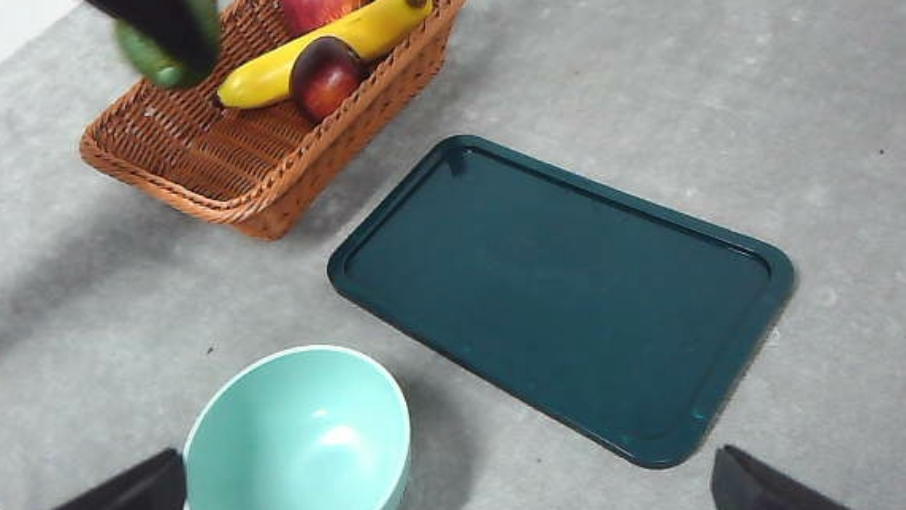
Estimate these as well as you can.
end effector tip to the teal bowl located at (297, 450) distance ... 30.4 centimetres.
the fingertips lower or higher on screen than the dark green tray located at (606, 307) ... Lower.
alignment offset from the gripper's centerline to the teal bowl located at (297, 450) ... Left: 8.7 centimetres, down: 15.7 centimetres.
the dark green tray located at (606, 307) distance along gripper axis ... 29.8 centimetres.
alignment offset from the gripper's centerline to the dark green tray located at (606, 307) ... Right: 9.5 centimetres, down: 9.0 centimetres.
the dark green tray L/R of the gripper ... Right.
